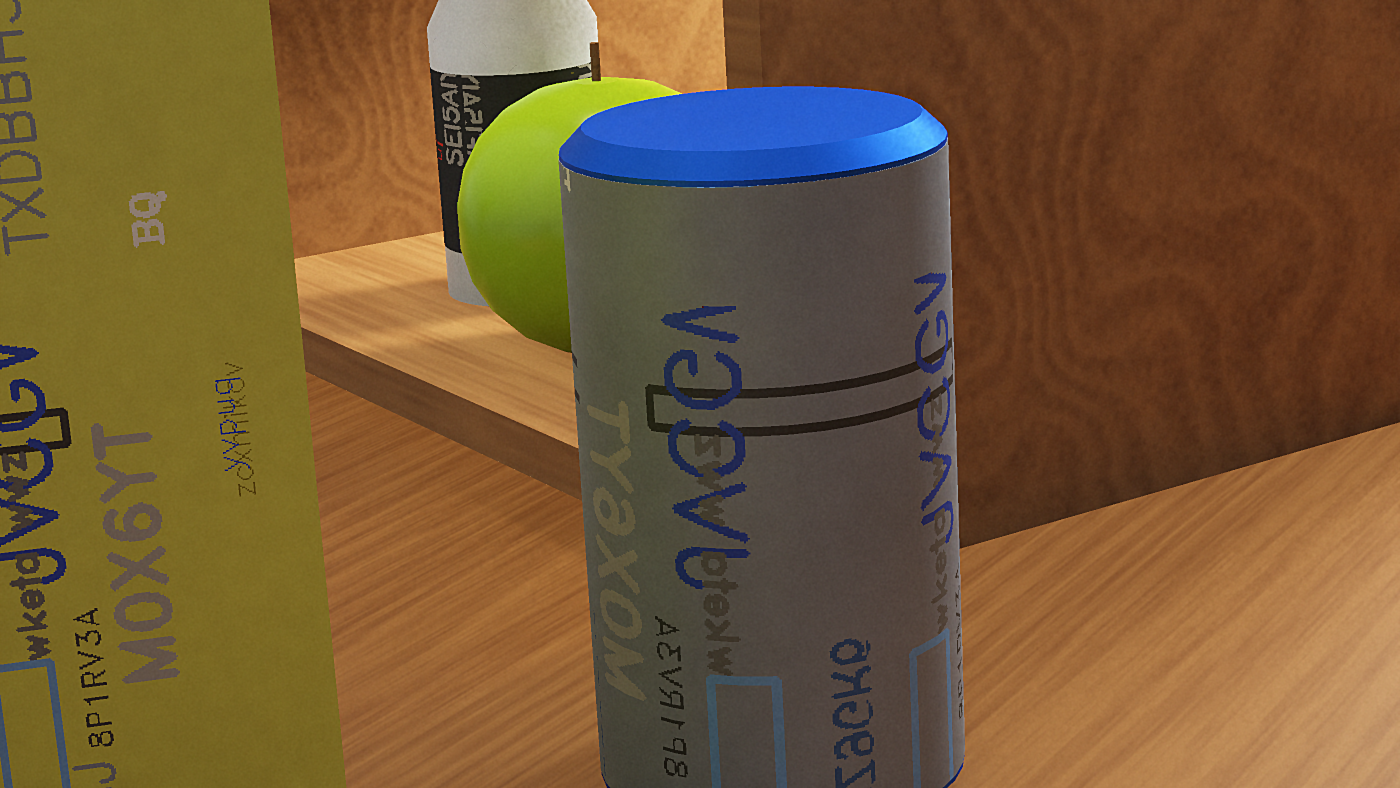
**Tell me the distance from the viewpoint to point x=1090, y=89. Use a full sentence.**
In this image, the depth of point x=1090, y=89 is roughly 59.3 centimetres.

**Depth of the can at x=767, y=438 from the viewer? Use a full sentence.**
The image puts the can at x=767, y=438 at a depth of 43.4 centimetres.

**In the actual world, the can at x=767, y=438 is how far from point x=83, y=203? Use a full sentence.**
The direct distance between the can at x=767, y=438 and point x=83, y=203 works out to 12.0 centimetres.

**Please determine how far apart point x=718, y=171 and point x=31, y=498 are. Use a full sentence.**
The distance from point x=718, y=171 to point x=31, y=498 is 11.8 centimetres.

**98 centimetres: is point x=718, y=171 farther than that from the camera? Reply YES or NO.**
NO

